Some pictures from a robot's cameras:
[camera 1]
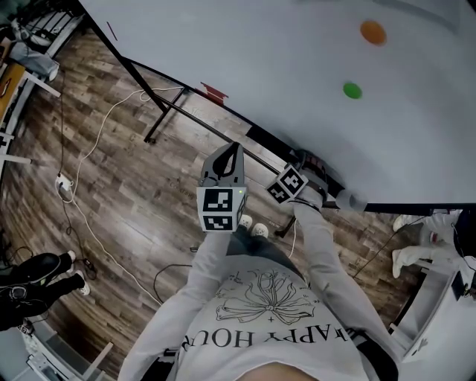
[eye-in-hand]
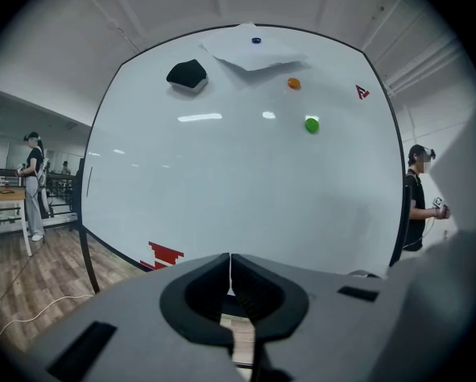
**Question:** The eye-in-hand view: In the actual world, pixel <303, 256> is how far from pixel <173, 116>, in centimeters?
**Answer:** It comes to 44.0 cm.

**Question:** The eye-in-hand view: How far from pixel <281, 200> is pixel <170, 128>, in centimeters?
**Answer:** Close to 30.3 cm.

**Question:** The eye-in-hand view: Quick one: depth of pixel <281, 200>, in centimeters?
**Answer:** Roughly 22.5 cm from the viewpoint.

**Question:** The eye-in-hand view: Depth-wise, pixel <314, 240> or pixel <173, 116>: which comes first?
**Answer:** It's pixel <314, 240>.

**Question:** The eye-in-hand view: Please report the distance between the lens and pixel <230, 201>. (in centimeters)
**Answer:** That's 23.5 cm.

